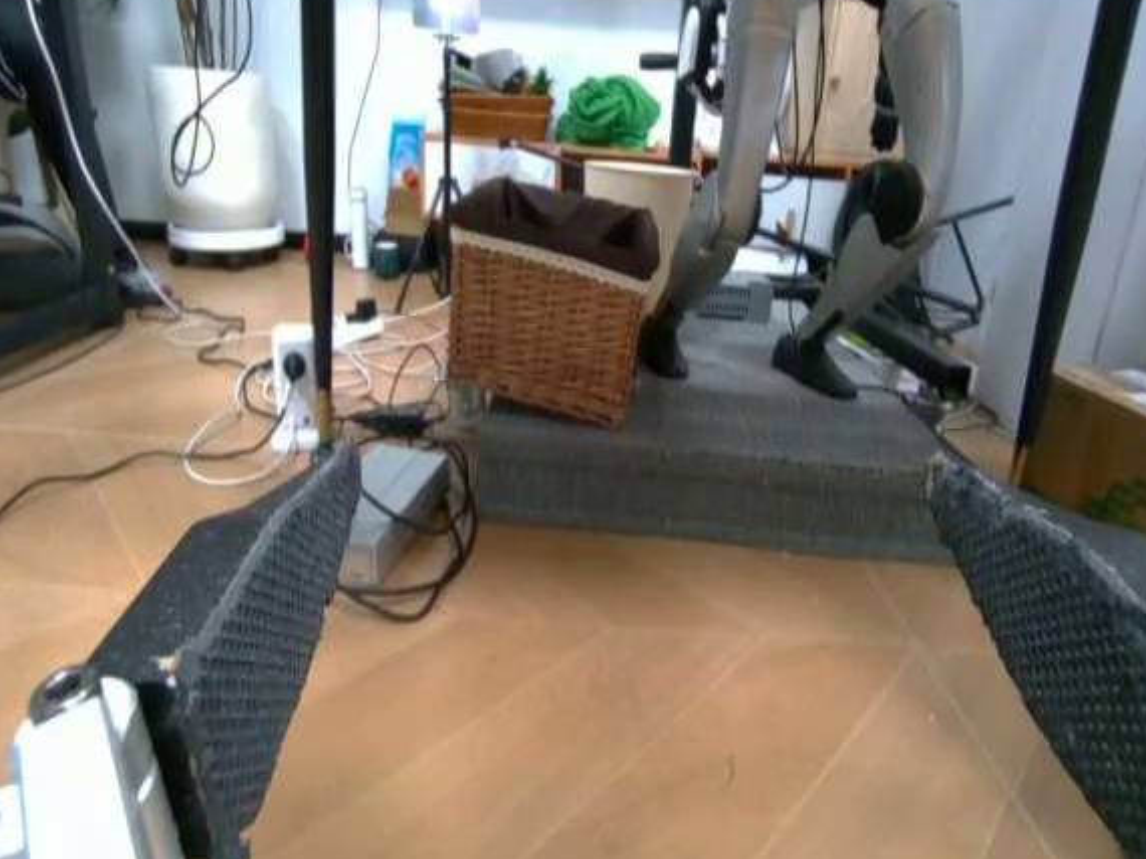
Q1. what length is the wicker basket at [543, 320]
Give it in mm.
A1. 288 millimetres or so.

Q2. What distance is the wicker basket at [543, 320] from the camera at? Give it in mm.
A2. 1003 millimetres, roughly.

